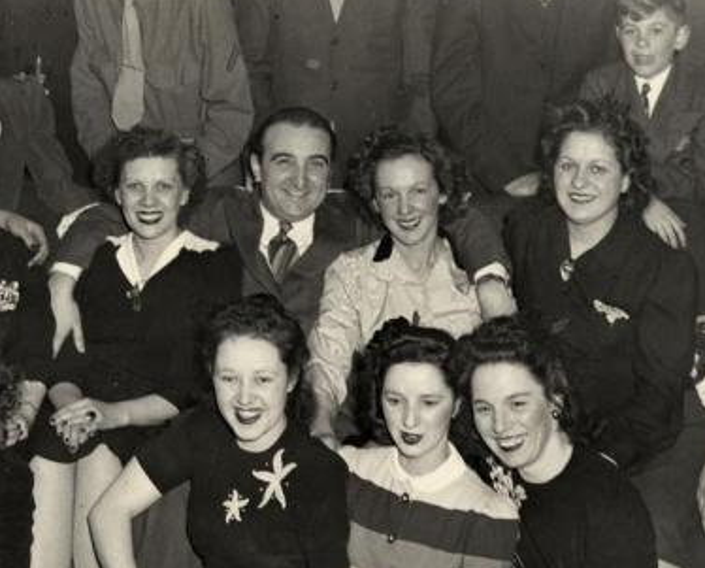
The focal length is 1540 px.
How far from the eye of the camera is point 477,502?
2.68 meters

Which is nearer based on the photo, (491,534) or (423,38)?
(491,534)

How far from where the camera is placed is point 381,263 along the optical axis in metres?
3.01

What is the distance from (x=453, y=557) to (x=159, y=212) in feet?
2.83

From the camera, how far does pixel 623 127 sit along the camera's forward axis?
300cm

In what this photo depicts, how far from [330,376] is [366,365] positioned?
0.16 m

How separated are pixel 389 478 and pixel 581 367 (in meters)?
0.48

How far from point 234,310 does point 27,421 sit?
0.48 m

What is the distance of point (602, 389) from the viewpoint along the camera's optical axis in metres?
2.94

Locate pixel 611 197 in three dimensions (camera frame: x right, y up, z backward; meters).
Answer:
(0.50, 0.17, -2.99)

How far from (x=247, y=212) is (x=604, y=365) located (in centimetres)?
76

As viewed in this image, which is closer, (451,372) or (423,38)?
(451,372)

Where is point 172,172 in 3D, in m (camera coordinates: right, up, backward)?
(-0.35, 0.22, -2.97)

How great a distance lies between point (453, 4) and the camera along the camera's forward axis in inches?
123

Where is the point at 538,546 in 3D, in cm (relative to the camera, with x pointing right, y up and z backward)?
(31, -44, -264)

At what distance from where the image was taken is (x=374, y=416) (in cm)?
275

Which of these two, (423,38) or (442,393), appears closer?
(442,393)

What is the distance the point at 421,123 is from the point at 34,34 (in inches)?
31.9

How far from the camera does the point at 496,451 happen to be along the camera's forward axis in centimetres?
267

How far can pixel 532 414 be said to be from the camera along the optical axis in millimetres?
2642

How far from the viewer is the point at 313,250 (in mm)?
3061
